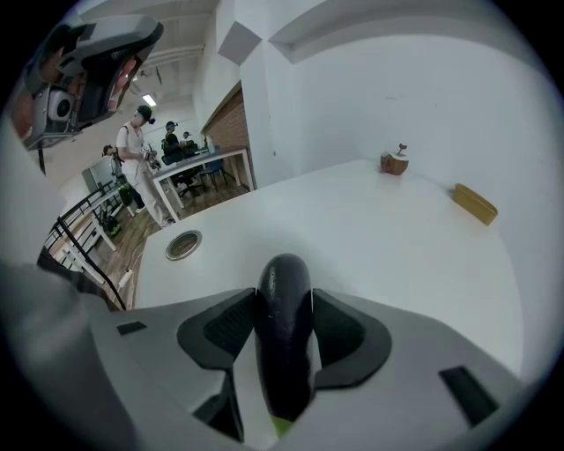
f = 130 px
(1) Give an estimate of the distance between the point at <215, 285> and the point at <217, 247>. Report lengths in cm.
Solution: 6.3 cm.
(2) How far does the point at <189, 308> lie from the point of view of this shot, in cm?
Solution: 5.9 cm.
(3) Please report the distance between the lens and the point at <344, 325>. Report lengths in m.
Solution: 0.063 m.
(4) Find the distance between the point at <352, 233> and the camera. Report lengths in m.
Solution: 0.188 m.
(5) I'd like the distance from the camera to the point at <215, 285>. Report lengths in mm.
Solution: 137 mm.
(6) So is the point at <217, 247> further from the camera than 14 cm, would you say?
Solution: Yep.
